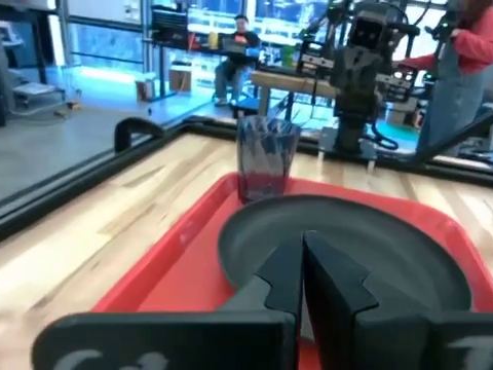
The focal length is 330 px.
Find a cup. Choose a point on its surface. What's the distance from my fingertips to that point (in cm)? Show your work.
Where the fingertips would meet: at (301, 246), depth ~ 11.0 cm
Cup: at (265, 155), depth ~ 44.4 cm
Forward = object depth - fingertip depth = 44.4 - 11.0 = 33.4 cm
Right of the fingertips ~ -1.7 cm
Down from the fingertips ~ -6.3 cm
Straight-line distance = sqrt(forward**2 + right**2 + down**2) = sqrt(33.4**2 + (-1.7)**2 + (-6.3)**2) = 34.0 cm
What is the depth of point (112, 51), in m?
4.613
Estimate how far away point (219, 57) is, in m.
4.115
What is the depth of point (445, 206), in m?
0.592
